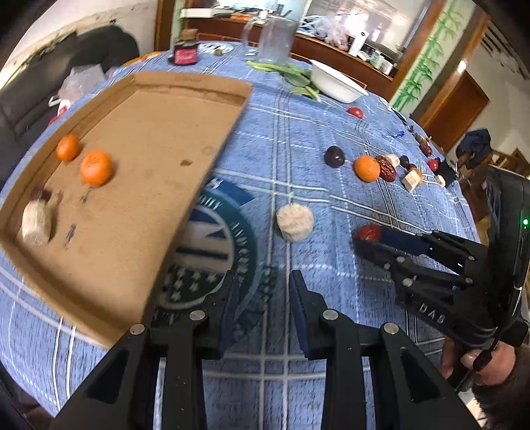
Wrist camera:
Side to side, the width of the pale beige chunk is about 3 centimeters.
Along the camera's viewing axis, the pale beige chunk is 15 centimeters out.
